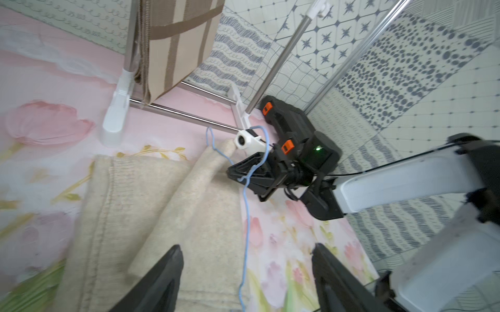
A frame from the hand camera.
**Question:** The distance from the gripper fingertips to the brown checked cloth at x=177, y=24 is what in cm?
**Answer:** Estimated at 40.2 cm.

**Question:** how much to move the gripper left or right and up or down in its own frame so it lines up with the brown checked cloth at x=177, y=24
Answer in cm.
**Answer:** Shift 13.4 cm to the left and 14.3 cm up.

